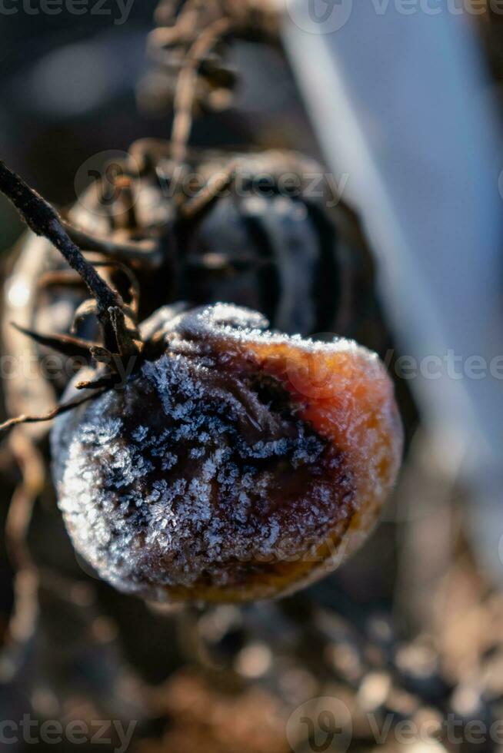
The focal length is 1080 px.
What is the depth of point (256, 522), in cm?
14.0
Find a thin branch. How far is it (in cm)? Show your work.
Pixel: (191, 85)
Opposite edges: (173, 157), (214, 21)
Size in pixels = √((214 − 173)² + (157 − 21)²) = 142 px
Real size ≈ 2.6 cm
Depth = focal length × real size / size in pixels = 1080 × 2.6 / 142 = 19.8 cm
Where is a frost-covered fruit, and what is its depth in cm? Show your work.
Pixel: (228, 461)
Opposite edges: (64, 516), (394, 406)
Size in pixels = √((394 − 64)² + (516 − 406)²) = 348 px
Real size ≈ 4.6 cm
Depth = focal length × real size / size in pixels = 1080 × 4.6 / 348 = 14.3 cm
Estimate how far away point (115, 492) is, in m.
0.142
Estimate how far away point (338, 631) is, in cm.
22.7
